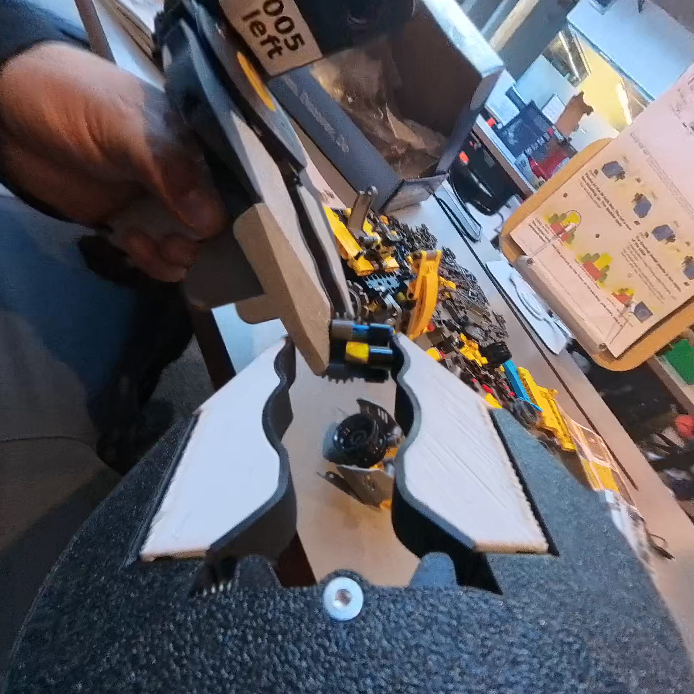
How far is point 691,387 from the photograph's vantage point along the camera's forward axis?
166.5cm

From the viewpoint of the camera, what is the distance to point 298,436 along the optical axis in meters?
0.22

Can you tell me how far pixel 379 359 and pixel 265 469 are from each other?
6.6 cm

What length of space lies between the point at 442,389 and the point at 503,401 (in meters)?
0.36

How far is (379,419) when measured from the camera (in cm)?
23.7

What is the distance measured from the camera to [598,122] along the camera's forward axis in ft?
16.19

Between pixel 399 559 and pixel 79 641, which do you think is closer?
pixel 79 641

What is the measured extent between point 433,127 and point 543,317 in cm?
43.9

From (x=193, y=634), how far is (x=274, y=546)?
0.03m

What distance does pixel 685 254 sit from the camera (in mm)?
589

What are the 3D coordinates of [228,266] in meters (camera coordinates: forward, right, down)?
(0.148, -0.049, -0.032)

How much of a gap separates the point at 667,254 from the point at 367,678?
0.78 m

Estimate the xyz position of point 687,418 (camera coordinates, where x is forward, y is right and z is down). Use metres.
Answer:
(2.882, 2.828, 0.617)

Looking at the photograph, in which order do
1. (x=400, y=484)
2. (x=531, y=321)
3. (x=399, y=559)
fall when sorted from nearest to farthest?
(x=400, y=484) < (x=399, y=559) < (x=531, y=321)

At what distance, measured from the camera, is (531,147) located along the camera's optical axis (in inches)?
80.01

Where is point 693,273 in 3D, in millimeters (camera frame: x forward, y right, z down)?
(589, 568, -116)

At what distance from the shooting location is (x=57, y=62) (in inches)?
5.95

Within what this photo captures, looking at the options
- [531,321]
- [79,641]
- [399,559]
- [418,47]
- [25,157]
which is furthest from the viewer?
[531,321]

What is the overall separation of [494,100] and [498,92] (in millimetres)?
115

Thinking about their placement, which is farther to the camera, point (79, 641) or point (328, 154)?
point (328, 154)

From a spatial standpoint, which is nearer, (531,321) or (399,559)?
(399,559)

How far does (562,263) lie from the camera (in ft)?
1.98

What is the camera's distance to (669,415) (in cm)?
179.4
